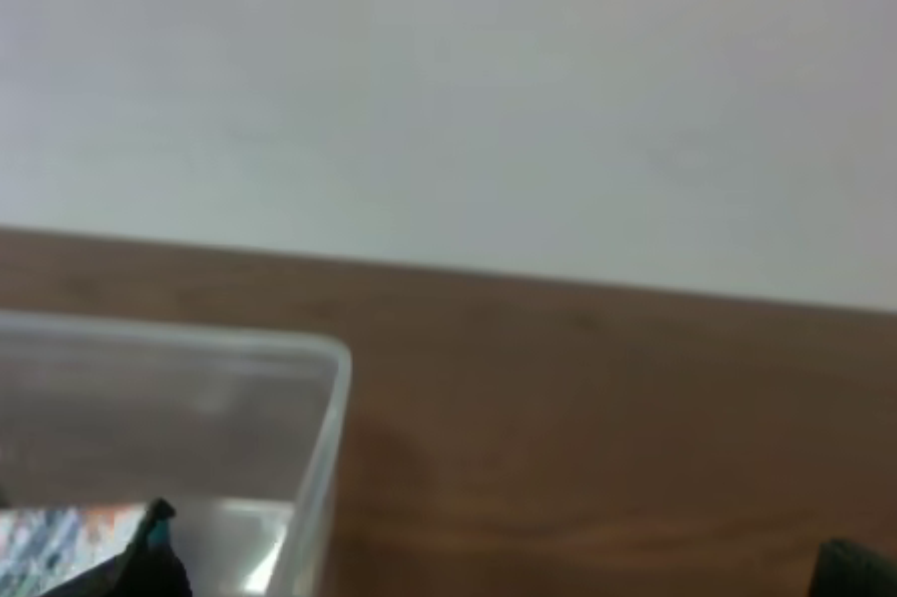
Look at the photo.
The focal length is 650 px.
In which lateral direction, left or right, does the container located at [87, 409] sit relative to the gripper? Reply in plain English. Relative to the gripper, the container is on the left.
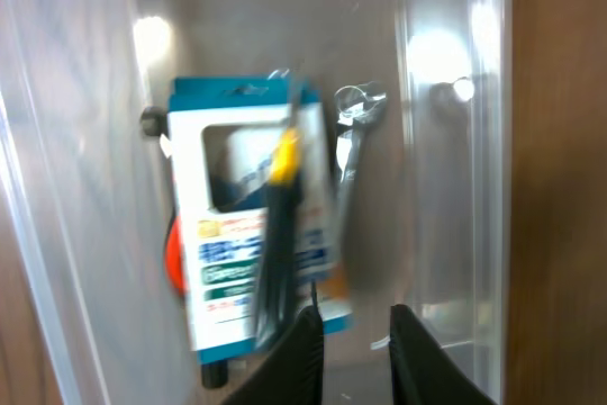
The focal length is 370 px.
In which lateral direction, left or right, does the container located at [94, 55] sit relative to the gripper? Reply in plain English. Relative to the gripper, the container is on the left.
